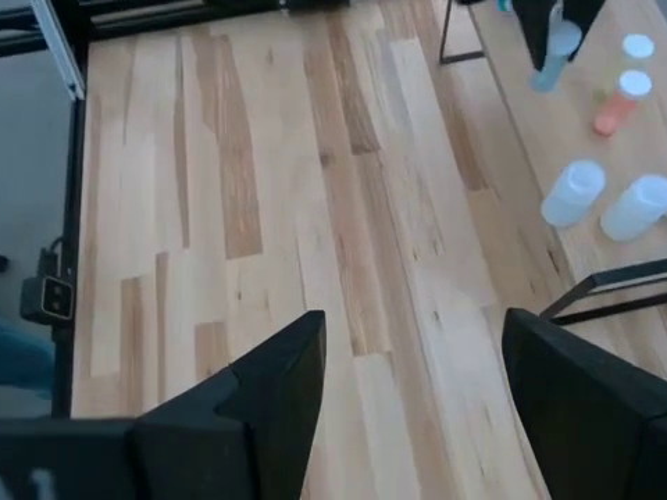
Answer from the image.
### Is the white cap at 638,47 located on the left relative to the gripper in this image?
no

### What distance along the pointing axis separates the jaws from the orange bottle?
approx. 31.0 cm

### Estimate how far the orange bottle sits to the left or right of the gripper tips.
21.0 cm right

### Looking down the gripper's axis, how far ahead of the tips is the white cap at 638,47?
approx. 33.6 cm

